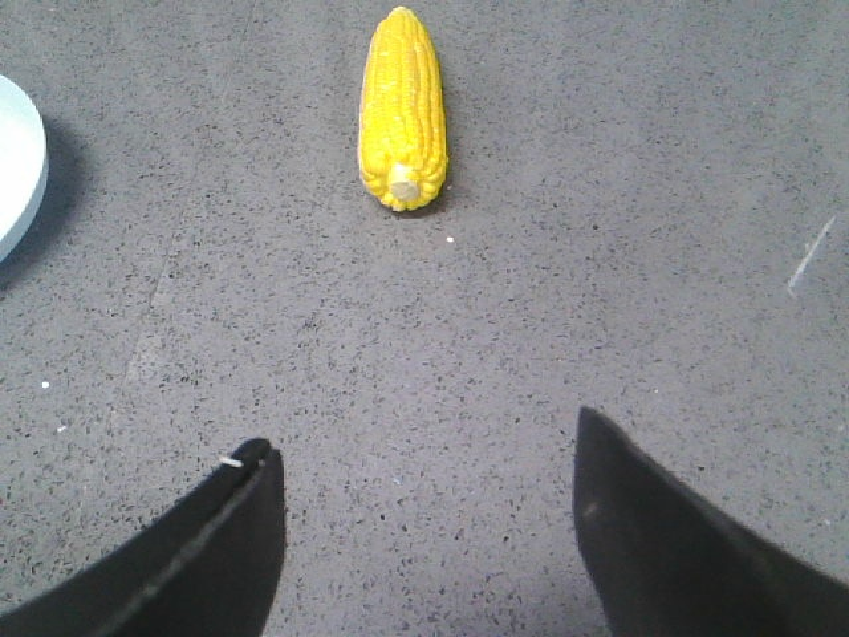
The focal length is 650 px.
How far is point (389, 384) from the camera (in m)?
0.311
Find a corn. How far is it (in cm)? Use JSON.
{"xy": [402, 113], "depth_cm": 35.6}
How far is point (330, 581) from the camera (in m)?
0.259
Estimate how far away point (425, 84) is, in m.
0.379
